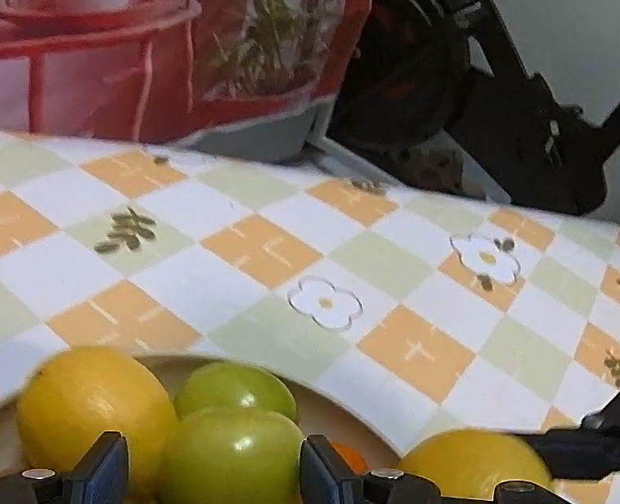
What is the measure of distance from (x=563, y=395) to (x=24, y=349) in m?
0.301

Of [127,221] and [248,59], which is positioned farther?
[248,59]

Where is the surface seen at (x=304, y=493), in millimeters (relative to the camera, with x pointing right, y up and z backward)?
(0, -57, -136)

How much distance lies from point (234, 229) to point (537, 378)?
0.682 ft

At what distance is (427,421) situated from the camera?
11.48 inches

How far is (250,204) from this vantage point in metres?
0.401

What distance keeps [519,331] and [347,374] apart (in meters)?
0.139

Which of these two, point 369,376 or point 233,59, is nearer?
point 369,376

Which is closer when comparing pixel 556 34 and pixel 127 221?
pixel 127 221

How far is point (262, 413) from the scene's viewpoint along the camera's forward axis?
0.165 metres

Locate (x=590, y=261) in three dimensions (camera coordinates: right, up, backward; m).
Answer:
(0.245, -0.004, -0.485)

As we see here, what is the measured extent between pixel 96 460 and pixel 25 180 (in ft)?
0.956

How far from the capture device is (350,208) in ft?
1.425

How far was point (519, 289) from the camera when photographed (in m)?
0.414

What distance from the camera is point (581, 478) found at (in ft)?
0.607

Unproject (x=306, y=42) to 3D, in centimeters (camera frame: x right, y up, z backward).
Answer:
(0.3, 41.3, -114.7)

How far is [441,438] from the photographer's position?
0.182m

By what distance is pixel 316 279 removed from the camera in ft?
1.171

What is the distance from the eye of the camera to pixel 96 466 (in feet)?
0.372

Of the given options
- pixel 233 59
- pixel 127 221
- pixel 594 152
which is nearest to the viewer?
pixel 127 221

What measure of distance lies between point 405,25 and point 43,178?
1125mm

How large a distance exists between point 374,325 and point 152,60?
2.208 feet

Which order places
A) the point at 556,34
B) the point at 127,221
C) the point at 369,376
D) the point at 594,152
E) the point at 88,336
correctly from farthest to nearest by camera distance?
the point at 556,34 > the point at 594,152 > the point at 127,221 > the point at 369,376 > the point at 88,336
